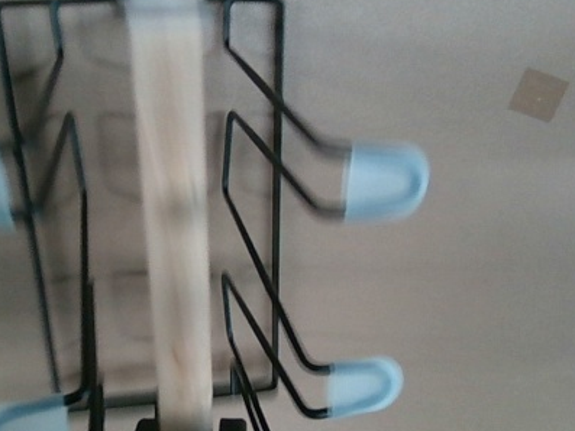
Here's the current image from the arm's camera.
Query: From where this photo was taken, how far away is the point at (65, 5) in inches?
Result: approximately 9.9 inches
Query: What's the range from the camera to the wooden rod handle at (170, 249) in inches?
Result: approximately 4.8 inches
Query: Could you estimate how far the point at (451, 39) is from the camera in inches?
Result: approximately 12.1 inches
